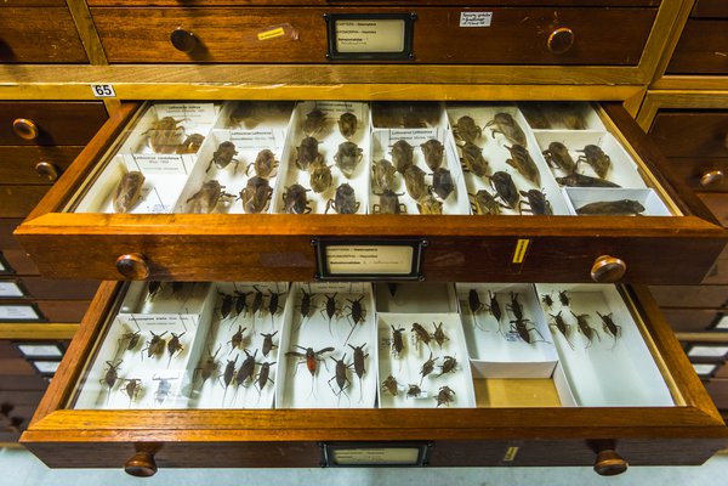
Query: depth of the white paper label seen at (369, 260)
[A] 49.8 centimetres
[B] 23.5 centimetres
Result: [A]
Query: Is the cabinet drawer seen at (426, 35) in excess of 20 centimetres from the lens?
[A] Yes
[B] No
Result: [A]
Query: the camera and the pinned insect seen at (208, 197) more than 44 centimetres apart?
[A] No
[B] Yes
Result: [B]
Query: Looking at this photo, is point (57, 108) farther from the camera than point (490, 267)?
[A] No
[B] Yes
Result: [B]
Query: Please tell me the depth of point (289, 22) as seen from the camera.
[A] 75.3 centimetres
[B] 53.5 centimetres
Result: [B]
Query: Estimate how far point (57, 108) lies from point (158, 241) in the physical scene.
[A] 13.0 centimetres
[B] 8.0 centimetres
[C] 34.5 centimetres
[D] 21.2 centimetres
Result: [D]
Query: Say the depth of point (158, 241).
[A] 97.0 centimetres
[B] 47.6 centimetres
[C] 197.4 centimetres
[D] 401.8 centimetres
Result: [B]
